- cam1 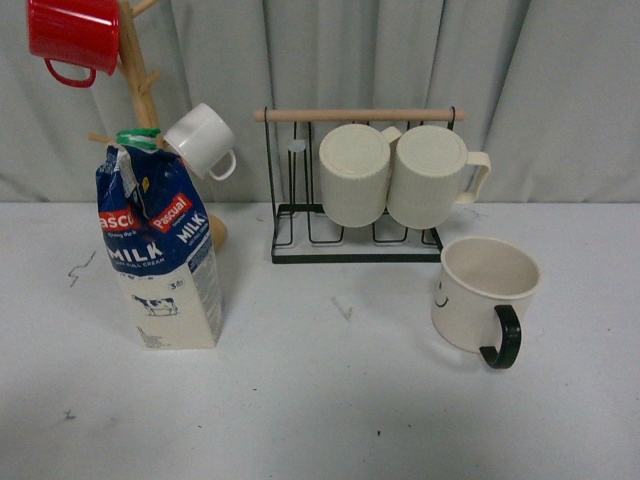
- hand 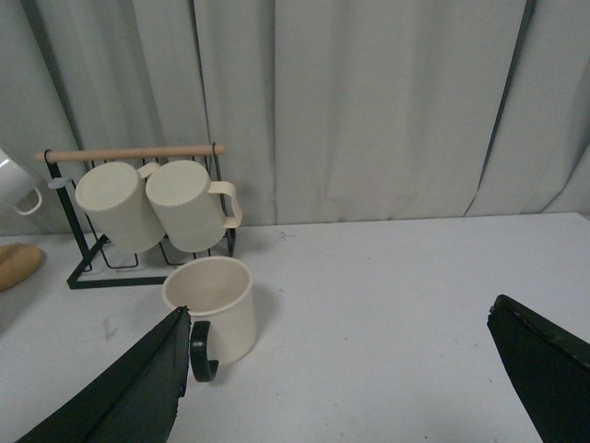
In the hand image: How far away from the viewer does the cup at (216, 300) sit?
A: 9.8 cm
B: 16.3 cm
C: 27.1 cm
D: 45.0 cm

D

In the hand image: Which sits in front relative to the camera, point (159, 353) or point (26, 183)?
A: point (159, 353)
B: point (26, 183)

A

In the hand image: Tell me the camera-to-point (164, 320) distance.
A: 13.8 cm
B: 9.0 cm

B

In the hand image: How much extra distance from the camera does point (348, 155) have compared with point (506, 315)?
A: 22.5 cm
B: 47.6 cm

B

